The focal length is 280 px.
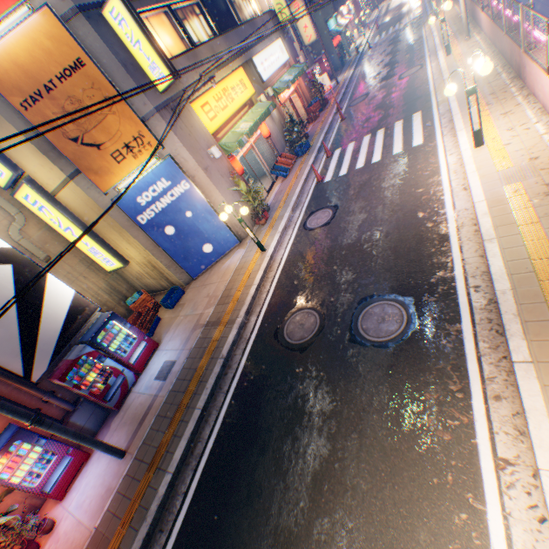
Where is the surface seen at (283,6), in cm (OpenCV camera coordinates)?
(60, -1765, 1838)

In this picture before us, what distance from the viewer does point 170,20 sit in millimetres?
11729

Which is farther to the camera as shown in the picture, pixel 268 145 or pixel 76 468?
pixel 268 145

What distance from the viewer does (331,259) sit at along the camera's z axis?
8.55 meters

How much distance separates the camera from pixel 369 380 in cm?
535

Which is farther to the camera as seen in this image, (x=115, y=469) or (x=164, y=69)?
(x=164, y=69)

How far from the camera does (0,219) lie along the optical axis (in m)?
10.6

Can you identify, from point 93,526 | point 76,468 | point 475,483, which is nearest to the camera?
point 475,483

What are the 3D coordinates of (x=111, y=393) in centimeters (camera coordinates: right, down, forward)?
(-510, 371, 870)

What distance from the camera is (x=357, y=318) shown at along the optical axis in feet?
21.4

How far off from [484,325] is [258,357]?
4.98m

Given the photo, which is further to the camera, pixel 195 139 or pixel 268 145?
pixel 268 145

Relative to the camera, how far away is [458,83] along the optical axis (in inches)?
459

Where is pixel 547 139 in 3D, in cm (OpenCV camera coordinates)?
(667, -328, 680)

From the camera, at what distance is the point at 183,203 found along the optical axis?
10938 mm

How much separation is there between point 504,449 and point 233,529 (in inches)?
176

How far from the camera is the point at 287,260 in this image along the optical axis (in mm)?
9859

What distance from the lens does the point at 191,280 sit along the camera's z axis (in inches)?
495

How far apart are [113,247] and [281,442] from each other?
10587 mm

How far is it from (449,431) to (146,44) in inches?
497

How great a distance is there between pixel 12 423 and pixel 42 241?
287 inches

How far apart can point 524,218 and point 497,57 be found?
33.8ft

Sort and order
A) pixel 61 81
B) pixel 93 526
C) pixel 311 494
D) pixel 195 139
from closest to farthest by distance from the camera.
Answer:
pixel 311 494, pixel 93 526, pixel 61 81, pixel 195 139
